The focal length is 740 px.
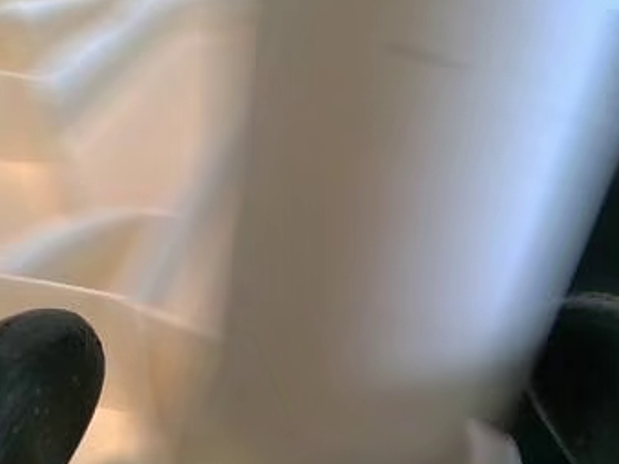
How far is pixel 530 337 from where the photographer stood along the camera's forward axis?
0.080 meters

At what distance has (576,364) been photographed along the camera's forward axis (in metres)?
0.086

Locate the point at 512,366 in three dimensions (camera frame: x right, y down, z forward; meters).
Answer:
(0.022, 0.015, 0.080)

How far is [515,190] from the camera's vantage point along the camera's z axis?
0.204 feet

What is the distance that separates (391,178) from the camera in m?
0.066

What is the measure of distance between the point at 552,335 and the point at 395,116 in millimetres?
41

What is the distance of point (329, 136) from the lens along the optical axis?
66 mm

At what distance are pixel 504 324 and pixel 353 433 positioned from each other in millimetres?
20

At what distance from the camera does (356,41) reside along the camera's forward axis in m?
0.061

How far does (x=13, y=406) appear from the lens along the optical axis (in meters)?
0.070

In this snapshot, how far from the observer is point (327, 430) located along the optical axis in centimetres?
7.9

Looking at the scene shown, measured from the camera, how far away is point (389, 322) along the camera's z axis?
7.2 cm

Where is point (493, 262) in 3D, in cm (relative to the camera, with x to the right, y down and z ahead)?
(1.6, 0.3, 6.7)

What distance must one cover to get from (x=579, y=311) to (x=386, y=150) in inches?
1.47

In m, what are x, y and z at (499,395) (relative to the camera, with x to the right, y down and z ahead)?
(0.021, 0.018, 0.083)

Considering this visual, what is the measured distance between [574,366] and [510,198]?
3.3 centimetres

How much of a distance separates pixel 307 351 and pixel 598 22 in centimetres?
4.0
